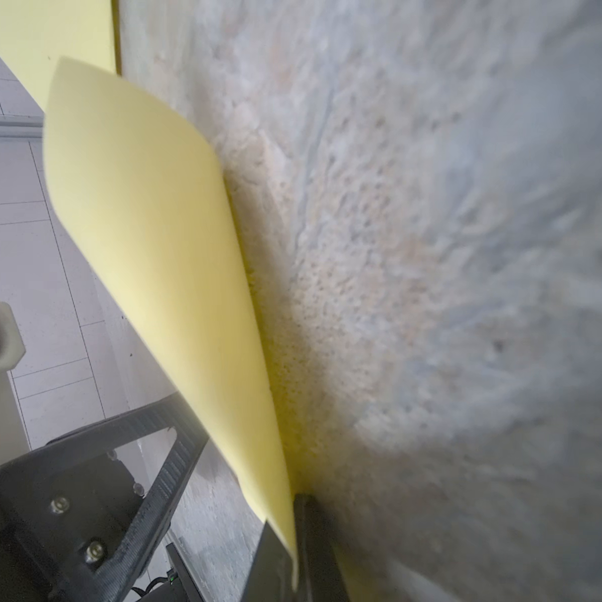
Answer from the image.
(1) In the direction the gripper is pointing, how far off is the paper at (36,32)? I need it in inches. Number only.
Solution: 4.5
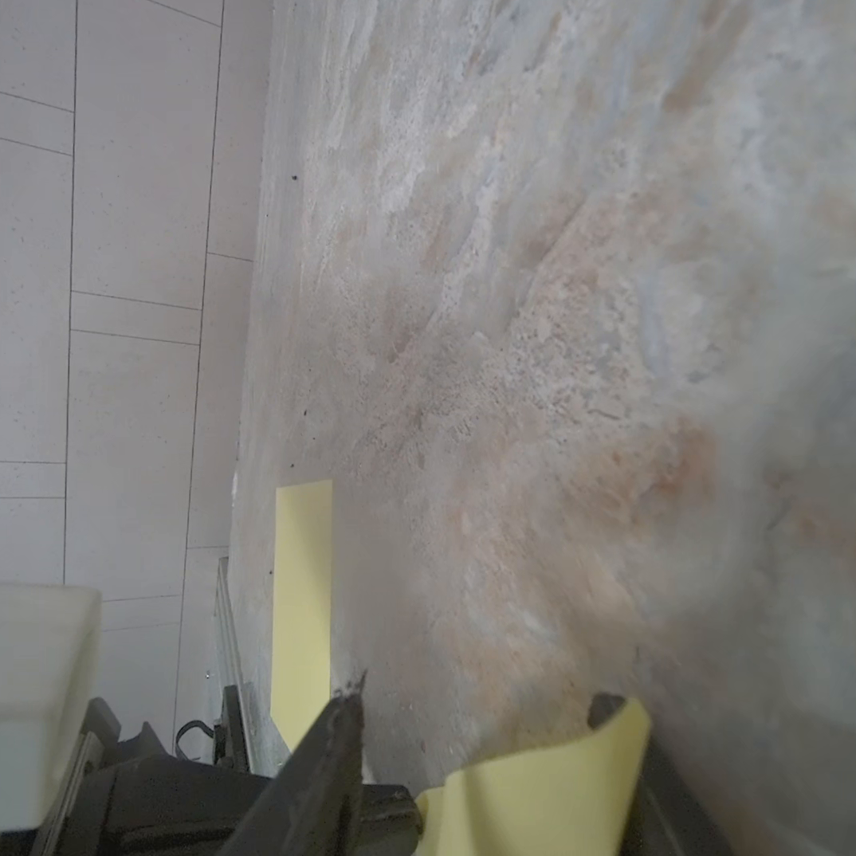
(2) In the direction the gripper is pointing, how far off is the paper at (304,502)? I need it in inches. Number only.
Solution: 7.9
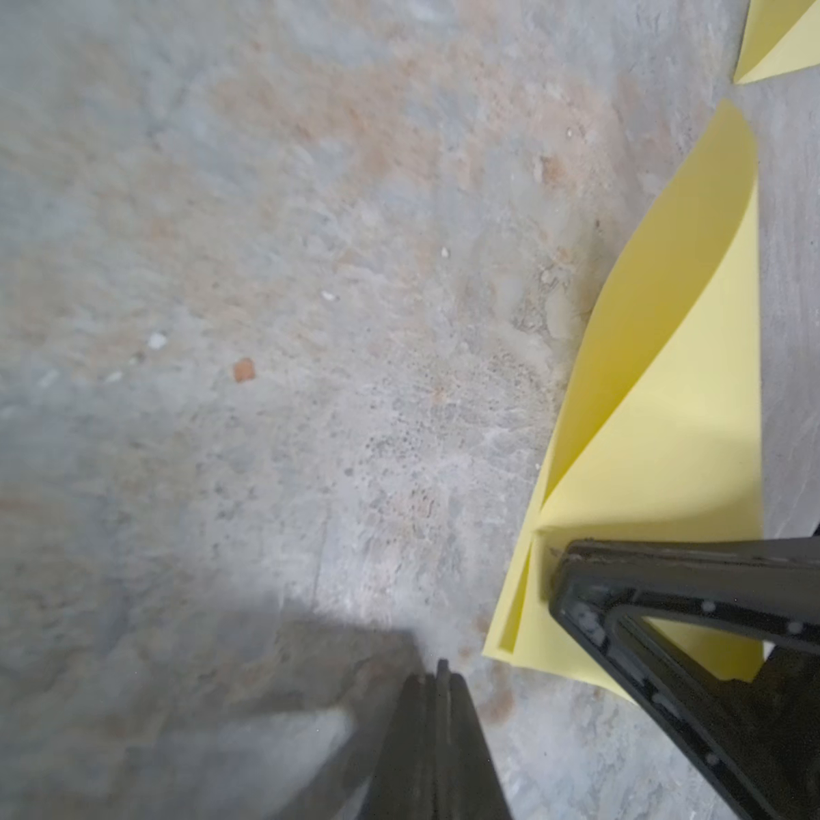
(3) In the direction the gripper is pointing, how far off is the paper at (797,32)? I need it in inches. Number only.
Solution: 5.9
